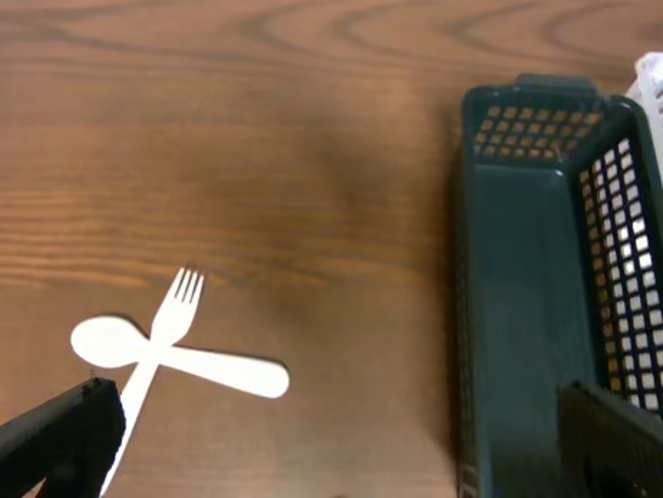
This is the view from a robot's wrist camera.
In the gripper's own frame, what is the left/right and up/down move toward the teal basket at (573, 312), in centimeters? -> Aligning the claw with the teal basket at (573, 312) in the gripper frame takes 18.5 cm right and 13.3 cm down.
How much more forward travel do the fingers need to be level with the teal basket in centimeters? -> Roughly 22.4 cm.
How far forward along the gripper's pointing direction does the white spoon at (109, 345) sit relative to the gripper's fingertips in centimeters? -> 19.5 cm ahead.
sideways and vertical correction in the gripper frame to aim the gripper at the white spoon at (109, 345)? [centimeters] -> Move the gripper 15.9 cm left and 14.2 cm down.
